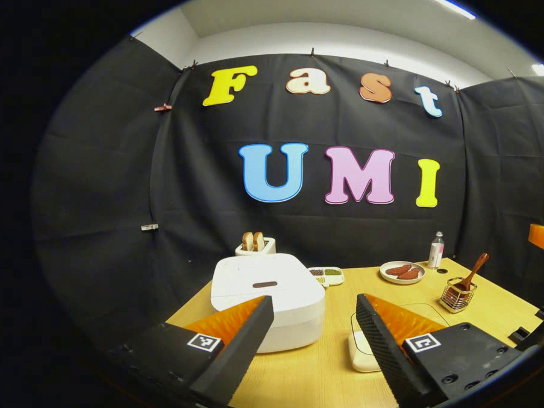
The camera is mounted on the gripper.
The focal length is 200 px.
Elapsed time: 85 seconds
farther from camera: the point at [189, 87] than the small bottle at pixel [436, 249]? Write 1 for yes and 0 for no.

1

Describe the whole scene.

A gripper with black and orange fingers reaches over a light wooden table holding a large white box-like object, a toaster with bread, a plate of food, a small bottle and a basket with a wooden-handled utensil. Behind the table hangs a black cloth with colorful letters spelling "Fast UMI".

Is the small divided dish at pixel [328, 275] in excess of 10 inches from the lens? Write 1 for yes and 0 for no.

1

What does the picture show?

A gripper is over a wooden table with food and kitchen-like items, in front of a black curtain with colorful letters.

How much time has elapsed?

85 seconds

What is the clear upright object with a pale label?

A small bottle

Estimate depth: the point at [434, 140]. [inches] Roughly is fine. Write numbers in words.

twenty-eight inches

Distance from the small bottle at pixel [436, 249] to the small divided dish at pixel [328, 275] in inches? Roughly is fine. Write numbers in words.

twenty inches

